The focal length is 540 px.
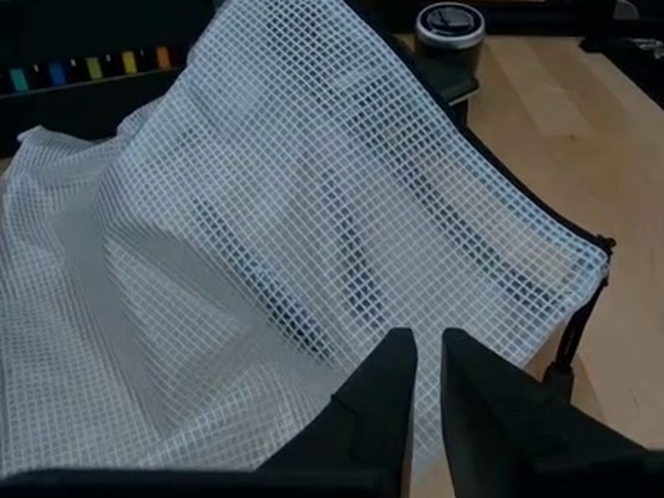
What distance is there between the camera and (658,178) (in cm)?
35.8

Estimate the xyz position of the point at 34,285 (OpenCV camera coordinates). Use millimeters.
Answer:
(-142, 18, 266)

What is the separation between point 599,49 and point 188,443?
1.889 feet

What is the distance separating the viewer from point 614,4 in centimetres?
58.0

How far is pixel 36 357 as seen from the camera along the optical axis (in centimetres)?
23.6

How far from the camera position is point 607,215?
1.067 feet

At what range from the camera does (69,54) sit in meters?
0.37

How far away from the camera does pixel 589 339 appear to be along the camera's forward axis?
9.72 inches

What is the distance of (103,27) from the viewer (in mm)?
372

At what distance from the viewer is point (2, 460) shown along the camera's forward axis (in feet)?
0.66

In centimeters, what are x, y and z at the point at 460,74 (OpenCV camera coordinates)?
(10.5, -14.2, 43.8)

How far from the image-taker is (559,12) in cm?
60.6

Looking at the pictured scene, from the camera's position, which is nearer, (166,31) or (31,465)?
(31,465)

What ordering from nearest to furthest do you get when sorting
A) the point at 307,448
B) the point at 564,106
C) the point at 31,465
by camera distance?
the point at 307,448 < the point at 31,465 < the point at 564,106

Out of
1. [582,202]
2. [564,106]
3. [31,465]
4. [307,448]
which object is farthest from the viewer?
[564,106]

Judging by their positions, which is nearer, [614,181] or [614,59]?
[614,181]

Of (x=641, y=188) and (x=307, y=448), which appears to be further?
(x=641, y=188)

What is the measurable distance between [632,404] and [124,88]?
1.229 feet

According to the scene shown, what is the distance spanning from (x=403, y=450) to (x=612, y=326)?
231 millimetres

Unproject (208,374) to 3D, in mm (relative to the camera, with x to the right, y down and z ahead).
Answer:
(-47, 48, 209)

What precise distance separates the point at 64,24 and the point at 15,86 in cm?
5.3

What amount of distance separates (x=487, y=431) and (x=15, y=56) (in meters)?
0.40

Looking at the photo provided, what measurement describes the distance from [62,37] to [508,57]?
1.335 feet
